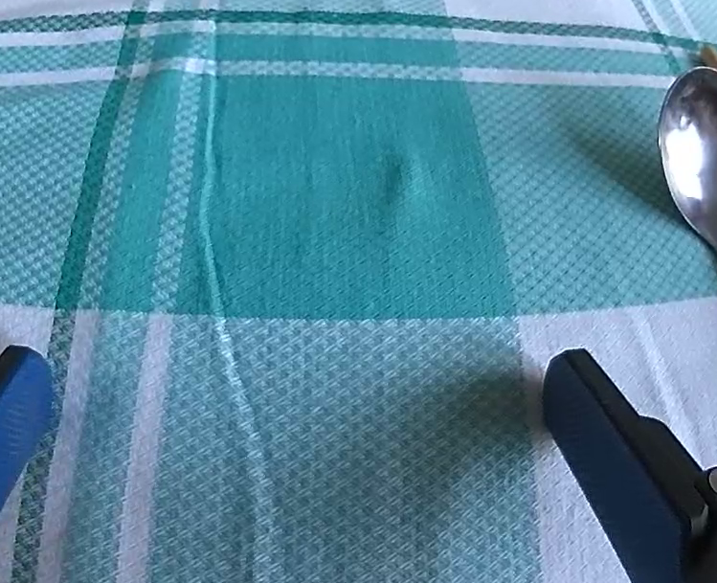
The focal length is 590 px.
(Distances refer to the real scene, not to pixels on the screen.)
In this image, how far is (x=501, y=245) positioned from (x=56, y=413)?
10.3 cm

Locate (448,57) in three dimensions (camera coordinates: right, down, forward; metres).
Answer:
(0.027, -0.066, 0.161)

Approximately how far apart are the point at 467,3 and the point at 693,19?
0.099m

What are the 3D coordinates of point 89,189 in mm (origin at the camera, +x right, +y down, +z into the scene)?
(-64, -23, 130)

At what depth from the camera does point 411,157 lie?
0.143 m

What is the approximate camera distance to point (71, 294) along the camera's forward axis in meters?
0.117

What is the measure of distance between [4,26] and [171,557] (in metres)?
0.167

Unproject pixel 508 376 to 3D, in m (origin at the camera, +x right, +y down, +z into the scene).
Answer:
(0.031, 0.018, 0.120)

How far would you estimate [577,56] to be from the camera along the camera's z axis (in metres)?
0.167

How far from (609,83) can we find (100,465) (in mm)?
170

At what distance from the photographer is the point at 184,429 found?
109 mm

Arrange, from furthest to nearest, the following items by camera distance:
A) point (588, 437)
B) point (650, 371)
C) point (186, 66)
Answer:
point (186, 66) → point (650, 371) → point (588, 437)

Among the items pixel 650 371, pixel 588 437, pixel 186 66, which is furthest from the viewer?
pixel 186 66

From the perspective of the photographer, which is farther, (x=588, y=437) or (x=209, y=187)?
(x=209, y=187)

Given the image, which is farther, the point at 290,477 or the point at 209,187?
the point at 209,187

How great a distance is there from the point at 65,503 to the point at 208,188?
0.254 feet

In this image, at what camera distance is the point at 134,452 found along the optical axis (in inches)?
4.15

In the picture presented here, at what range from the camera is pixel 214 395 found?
113 mm

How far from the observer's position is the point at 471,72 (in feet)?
0.521

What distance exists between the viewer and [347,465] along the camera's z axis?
109mm

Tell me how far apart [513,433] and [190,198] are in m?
0.088

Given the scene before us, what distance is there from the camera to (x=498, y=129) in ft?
0.490

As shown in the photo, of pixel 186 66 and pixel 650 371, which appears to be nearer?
pixel 650 371
